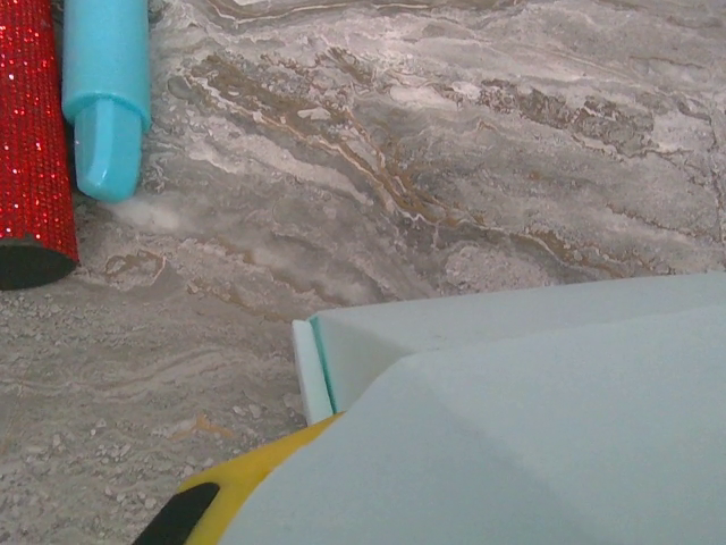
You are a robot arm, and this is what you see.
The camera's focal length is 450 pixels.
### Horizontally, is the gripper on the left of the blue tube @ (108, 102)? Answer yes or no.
No.

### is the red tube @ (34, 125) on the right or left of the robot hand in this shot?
Left.

